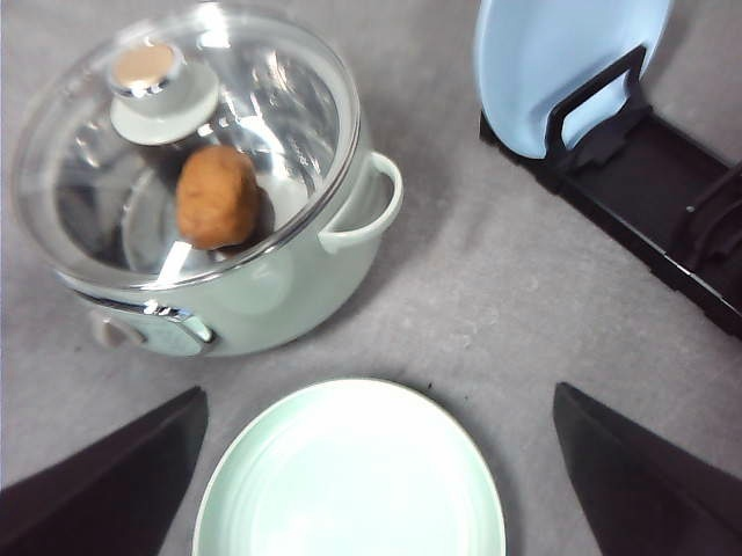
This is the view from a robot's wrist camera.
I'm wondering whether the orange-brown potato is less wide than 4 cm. no
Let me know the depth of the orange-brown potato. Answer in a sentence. The depth is 37.7 cm.
